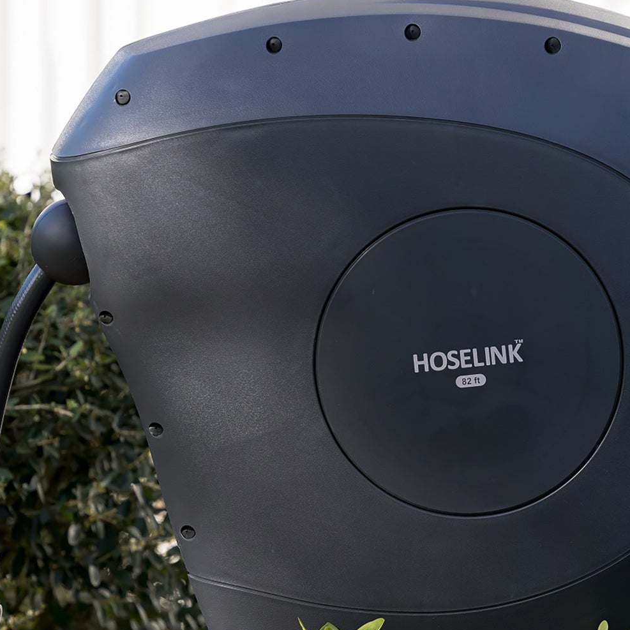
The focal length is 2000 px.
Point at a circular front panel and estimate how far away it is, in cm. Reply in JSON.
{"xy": [470, 363], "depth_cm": 118.8}
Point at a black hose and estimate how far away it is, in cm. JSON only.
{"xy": [0, 390], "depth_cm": 127.1}
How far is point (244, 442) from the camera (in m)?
1.20
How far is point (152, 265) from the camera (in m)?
1.18
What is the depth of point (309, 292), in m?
1.18
